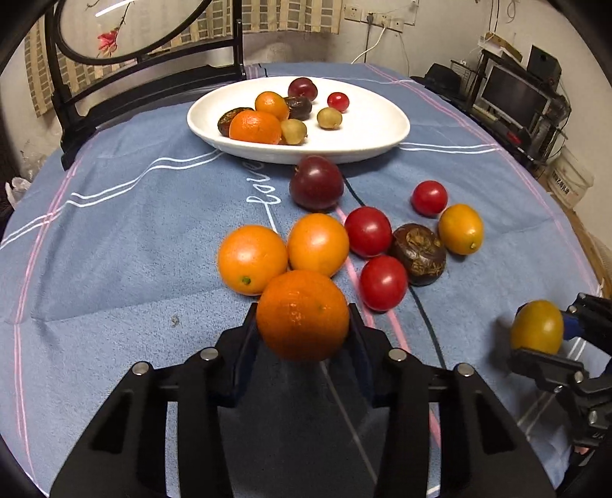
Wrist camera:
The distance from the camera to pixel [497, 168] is 9.5 inches.
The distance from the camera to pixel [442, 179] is 8.2 inches.
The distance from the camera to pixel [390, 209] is 6.9 inches.
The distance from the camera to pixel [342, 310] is 3.9 inches.
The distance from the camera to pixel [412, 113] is 12.5 inches.
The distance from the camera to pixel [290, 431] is 3.5 inches.
